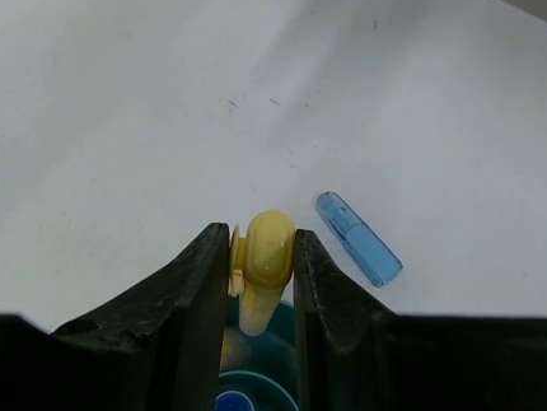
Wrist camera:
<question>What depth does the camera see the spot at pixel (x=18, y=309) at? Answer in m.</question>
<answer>0.342 m</answer>
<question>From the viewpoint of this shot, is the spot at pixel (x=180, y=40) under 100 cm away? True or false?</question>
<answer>true</answer>
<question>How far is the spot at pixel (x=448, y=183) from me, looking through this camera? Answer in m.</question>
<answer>0.428 m</answer>
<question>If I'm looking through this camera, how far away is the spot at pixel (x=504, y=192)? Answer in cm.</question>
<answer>43.1 cm</answer>
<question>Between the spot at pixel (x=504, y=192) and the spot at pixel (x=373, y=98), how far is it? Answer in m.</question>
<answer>0.142 m</answer>
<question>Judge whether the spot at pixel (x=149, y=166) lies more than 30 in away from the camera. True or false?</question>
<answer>false</answer>
